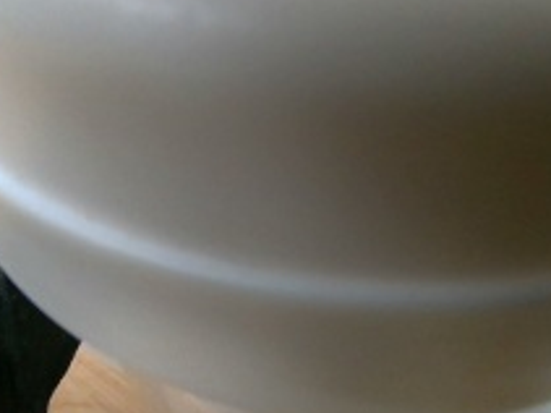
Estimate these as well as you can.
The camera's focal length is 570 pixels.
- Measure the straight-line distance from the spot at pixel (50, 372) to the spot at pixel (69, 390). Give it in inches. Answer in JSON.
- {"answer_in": 2.8}
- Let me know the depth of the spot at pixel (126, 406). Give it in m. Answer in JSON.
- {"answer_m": 0.146}
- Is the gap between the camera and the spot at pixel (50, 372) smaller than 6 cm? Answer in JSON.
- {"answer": false}
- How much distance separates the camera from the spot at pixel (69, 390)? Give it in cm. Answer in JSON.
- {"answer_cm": 14.8}
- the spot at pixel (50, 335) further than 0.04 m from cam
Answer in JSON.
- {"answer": true}
